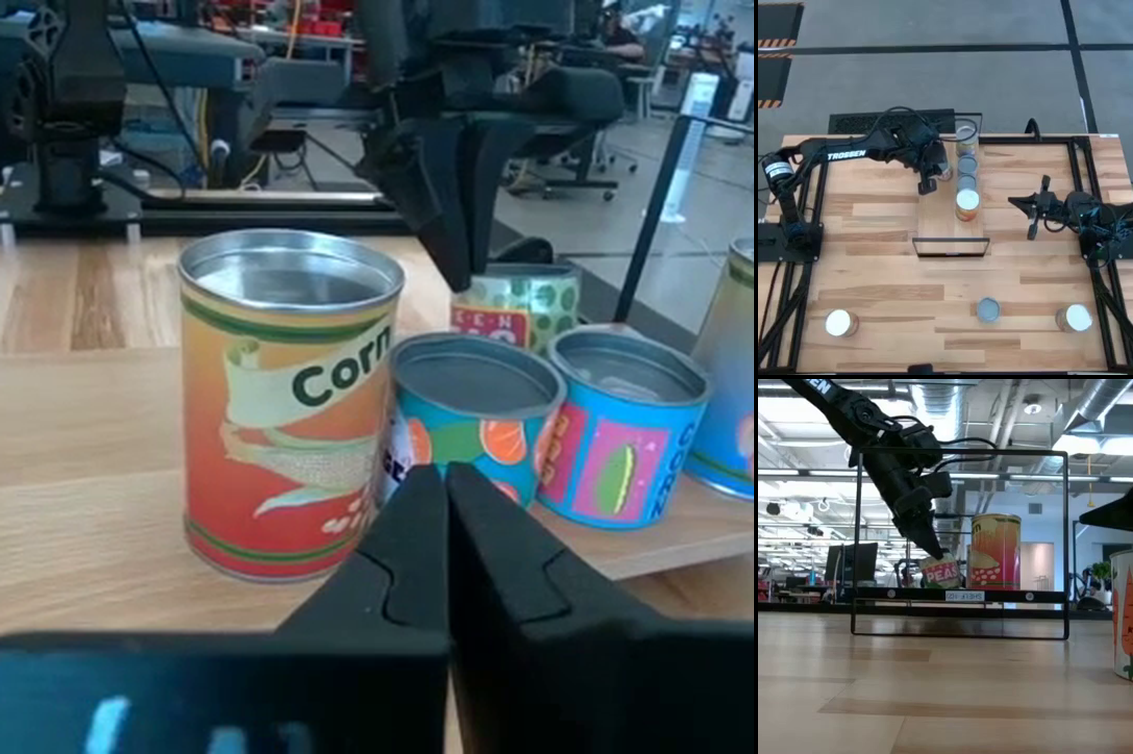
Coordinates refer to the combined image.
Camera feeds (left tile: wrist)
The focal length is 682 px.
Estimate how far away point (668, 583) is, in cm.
31.3
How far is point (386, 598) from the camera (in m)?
0.06
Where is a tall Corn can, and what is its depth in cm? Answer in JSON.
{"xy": [286, 398], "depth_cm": 19.4}
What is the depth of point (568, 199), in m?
5.01
